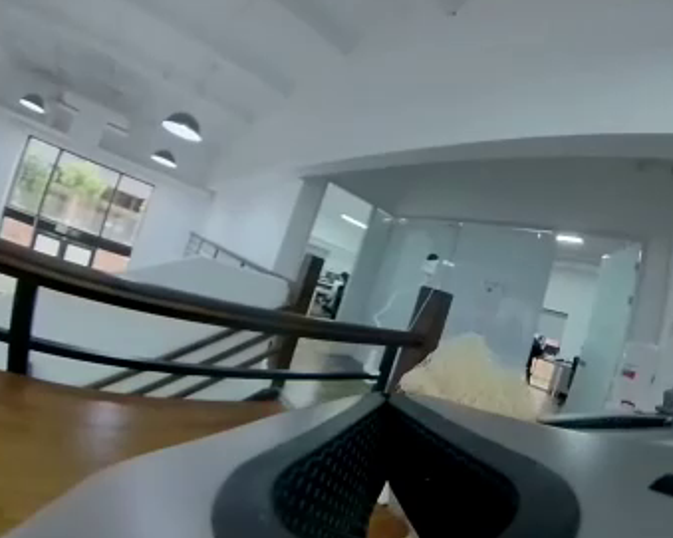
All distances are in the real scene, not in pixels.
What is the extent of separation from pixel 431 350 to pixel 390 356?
29.9 centimetres

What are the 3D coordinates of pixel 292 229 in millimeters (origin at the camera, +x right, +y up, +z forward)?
(-552, 493, 3744)

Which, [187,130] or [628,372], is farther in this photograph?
[187,130]

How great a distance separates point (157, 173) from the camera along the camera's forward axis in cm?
645.7

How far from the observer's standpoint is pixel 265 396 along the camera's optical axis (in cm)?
258.7

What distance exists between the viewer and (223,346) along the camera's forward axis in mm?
2468

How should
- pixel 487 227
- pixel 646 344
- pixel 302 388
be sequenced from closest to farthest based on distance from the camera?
pixel 646 344 < pixel 302 388 < pixel 487 227

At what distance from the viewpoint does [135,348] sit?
82.81 inches

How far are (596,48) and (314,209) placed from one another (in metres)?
3.339

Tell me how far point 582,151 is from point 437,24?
1.789 metres

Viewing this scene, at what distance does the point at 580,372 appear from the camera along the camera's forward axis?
2.662 meters

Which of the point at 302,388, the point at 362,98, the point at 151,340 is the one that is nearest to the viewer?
the point at 151,340

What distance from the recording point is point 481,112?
4.955ft

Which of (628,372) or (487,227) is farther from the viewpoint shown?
(487,227)

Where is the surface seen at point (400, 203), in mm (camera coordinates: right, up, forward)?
(963, 1006, 4436)

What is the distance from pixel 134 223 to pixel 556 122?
7.954 metres

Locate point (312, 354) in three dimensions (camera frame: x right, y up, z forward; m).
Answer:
(-0.352, -1.220, 4.262)

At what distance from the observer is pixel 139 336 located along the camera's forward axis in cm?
211.4

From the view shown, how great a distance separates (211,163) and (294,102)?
3381 mm

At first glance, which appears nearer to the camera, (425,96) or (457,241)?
(425,96)

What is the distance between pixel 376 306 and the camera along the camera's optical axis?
4.593 metres

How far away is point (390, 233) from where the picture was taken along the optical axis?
475.3 centimetres

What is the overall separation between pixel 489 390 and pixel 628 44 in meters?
1.946
